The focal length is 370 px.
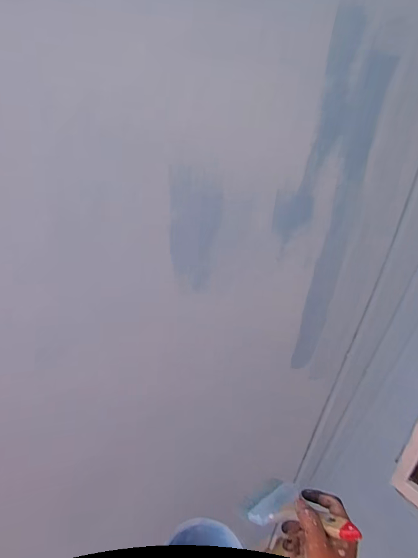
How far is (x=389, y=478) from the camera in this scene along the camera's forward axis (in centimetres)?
116.4

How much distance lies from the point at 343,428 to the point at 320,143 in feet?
2.861

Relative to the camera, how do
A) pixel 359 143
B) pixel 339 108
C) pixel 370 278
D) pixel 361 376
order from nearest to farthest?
1. pixel 339 108
2. pixel 359 143
3. pixel 370 278
4. pixel 361 376

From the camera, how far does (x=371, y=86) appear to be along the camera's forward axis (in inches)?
23.00

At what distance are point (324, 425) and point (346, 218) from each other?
0.675 m

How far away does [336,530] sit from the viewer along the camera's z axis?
47.9 cm

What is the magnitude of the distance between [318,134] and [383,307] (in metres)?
0.545

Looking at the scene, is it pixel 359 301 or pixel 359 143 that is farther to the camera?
pixel 359 301

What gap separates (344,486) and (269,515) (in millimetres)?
784

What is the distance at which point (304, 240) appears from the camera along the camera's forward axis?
67.3 centimetres

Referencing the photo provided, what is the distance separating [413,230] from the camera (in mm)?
841

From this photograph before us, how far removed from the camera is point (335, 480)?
3.808 ft

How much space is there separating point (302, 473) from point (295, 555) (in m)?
0.711

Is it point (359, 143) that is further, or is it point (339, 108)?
point (359, 143)

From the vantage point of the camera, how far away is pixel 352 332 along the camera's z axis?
0.978 metres

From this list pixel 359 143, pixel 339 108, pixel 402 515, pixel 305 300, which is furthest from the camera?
pixel 402 515

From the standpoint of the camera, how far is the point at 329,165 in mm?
620

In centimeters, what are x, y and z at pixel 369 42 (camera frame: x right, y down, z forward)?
(23.7, -35.1, 54.6)

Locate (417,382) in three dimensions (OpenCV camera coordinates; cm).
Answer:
(56.8, 28.3, 100.7)

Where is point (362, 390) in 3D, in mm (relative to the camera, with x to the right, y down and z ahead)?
(439, 319, 1052)

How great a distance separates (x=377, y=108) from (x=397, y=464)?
105.0 centimetres

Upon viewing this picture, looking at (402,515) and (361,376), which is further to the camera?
(402,515)

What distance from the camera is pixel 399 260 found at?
87.7cm
